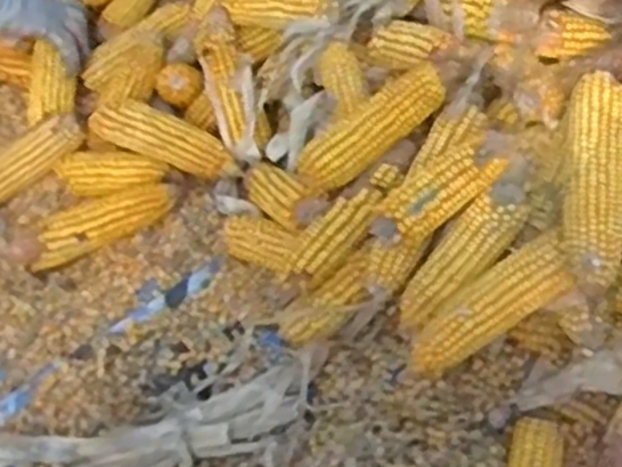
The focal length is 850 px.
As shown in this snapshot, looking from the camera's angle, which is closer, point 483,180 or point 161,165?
point 483,180

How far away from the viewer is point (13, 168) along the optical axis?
1.00m

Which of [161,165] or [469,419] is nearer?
[469,419]

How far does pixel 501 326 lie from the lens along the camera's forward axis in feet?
2.34

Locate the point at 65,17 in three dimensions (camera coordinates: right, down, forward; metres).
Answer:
(-0.294, -0.262, 1.034)

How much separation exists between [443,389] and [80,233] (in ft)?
1.38

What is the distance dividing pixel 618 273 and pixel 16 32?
0.74 meters

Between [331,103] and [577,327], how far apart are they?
1.080 ft

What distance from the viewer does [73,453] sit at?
80.8cm

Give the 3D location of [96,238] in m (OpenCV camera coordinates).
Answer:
(-0.229, 0.002, 0.953)

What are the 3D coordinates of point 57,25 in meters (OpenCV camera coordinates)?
(-0.305, -0.253, 1.038)

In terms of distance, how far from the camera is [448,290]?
28.98 inches

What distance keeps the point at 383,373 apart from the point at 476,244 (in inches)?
6.93

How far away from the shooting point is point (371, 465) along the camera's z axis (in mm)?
722

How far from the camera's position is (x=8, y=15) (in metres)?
1.01

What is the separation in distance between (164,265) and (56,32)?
0.32 metres

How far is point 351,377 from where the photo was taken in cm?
84.0

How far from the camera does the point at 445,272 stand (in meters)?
0.73

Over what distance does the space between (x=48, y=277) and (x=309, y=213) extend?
0.31 meters

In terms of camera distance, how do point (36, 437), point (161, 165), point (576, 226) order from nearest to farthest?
point (576, 226) → point (36, 437) → point (161, 165)

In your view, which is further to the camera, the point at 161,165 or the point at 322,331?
the point at 161,165

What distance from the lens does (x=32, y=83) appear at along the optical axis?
3.403 ft

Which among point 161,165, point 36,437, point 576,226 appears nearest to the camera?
point 576,226
